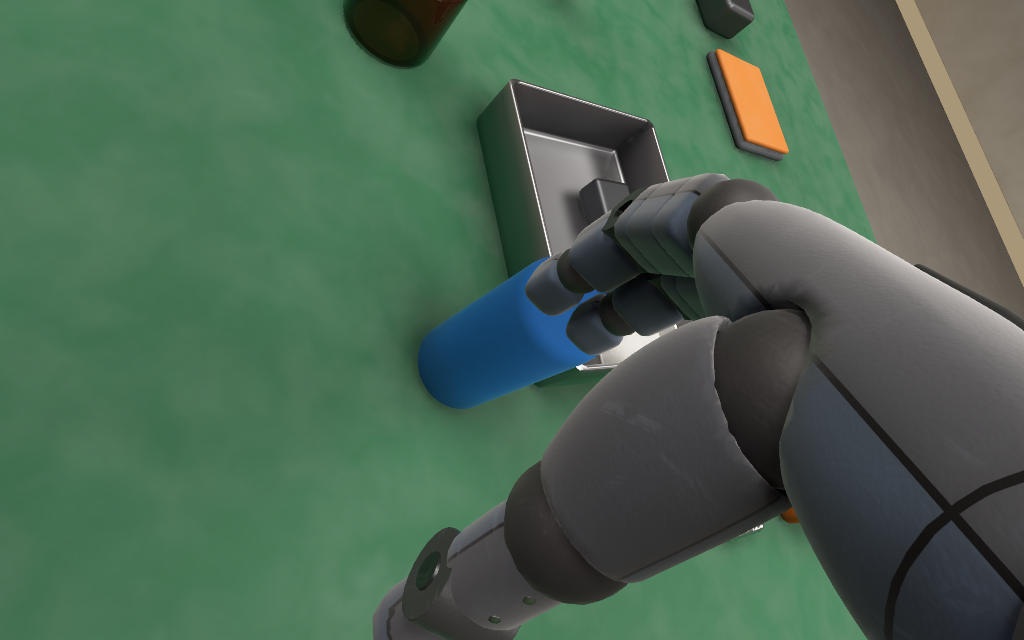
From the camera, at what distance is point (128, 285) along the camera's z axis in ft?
0.90

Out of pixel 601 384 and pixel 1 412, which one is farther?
pixel 1 412

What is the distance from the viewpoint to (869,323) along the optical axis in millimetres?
60

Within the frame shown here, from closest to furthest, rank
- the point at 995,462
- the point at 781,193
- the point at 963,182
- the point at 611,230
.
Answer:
the point at 995,462 < the point at 611,230 < the point at 781,193 < the point at 963,182

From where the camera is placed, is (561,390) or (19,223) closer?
(19,223)

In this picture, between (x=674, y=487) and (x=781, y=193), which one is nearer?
(x=674, y=487)

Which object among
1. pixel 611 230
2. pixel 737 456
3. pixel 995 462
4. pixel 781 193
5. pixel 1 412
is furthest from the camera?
pixel 781 193

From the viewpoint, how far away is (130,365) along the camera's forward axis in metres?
0.27

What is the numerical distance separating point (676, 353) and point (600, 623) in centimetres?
35.1

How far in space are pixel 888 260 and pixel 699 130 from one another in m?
0.64

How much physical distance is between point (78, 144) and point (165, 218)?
5.1 centimetres

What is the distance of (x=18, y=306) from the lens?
0.25 metres

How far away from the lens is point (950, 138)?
16.849 feet

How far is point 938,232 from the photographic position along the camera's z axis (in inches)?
157.45

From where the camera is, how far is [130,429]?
0.26 m

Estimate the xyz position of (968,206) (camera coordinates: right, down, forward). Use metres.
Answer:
(3.767, -0.936, 4.718)

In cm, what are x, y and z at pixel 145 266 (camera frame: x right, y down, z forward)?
(-18.1, -2.6, 28.2)

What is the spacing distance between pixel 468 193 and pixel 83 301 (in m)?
0.24

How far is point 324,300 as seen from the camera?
12.99 inches

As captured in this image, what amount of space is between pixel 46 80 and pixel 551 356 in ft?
0.93

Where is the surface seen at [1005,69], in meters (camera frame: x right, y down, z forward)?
(4.864, -2.469, 5.637)

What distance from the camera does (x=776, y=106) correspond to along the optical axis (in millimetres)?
812
